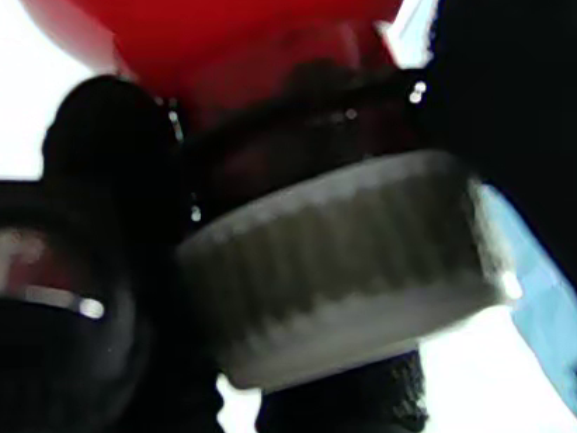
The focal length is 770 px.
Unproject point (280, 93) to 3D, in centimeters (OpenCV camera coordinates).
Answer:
(-0.1, -1.4, 9.1)

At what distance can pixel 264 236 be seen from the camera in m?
0.087

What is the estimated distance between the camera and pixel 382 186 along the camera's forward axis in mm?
87

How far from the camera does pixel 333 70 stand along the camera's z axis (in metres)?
0.092

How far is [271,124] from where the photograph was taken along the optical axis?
0.301 feet

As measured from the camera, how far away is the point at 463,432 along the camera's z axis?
834 millimetres

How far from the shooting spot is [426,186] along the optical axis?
8.8cm

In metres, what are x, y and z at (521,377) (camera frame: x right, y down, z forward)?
(0.238, 0.168, 0.912)

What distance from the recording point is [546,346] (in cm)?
95.1

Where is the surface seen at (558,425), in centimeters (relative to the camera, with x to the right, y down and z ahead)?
(27.8, 22.1, 93.2)

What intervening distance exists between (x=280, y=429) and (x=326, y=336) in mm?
29

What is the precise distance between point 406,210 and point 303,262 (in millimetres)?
12

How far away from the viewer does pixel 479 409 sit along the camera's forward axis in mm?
857

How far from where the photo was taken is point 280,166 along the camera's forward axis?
9.2 centimetres
